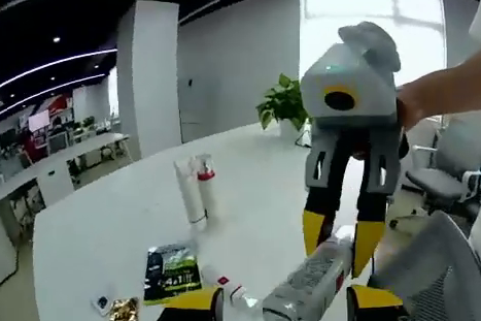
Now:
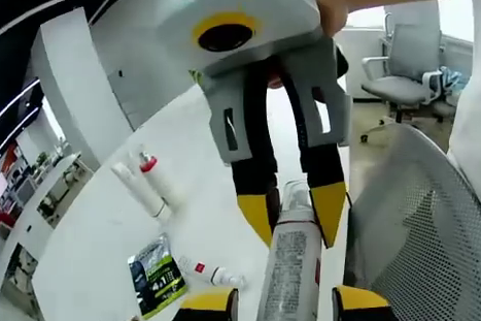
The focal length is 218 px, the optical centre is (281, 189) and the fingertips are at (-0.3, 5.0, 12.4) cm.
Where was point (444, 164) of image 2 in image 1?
[464, 246]
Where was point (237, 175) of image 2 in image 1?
[311, 196]
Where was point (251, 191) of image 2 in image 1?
[316, 210]
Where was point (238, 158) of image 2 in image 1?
[317, 185]
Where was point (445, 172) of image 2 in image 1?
[463, 253]
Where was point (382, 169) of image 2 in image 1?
[407, 248]
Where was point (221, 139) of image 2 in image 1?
[311, 169]
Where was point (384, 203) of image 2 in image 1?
[401, 276]
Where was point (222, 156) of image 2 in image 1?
[306, 180]
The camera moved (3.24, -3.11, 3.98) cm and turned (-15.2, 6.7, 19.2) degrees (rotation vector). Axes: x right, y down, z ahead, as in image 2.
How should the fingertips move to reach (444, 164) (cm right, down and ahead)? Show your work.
In image 1: (464, 246)
Lens distortion: too large to triangulate
Depth ≈ 17.5 cm
Right of the camera ≈ 16.5 cm
Down from the camera ≈ -2.5 cm
Offset = (right, down, depth) − fingertips = (16.5, -2.5, 17.5) − (-0.3, 5.0, 12.4) = (16.8, -7.5, 5.1) cm
If I closed now, would that point be between the fingertips? no
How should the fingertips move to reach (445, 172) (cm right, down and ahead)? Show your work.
In image 1: (463, 253)
Lens distortion: too large to triangulate
Depth ≈ 17.4 cm
Right of the camera ≈ 16.5 cm
Down from the camera ≈ -1.6 cm
Offset = (right, down, depth) − fingertips = (16.5, -1.6, 17.4) − (-0.3, 5.0, 12.4) = (16.8, -6.6, 5.0) cm
If I closed now, would that point be between the fingertips? no
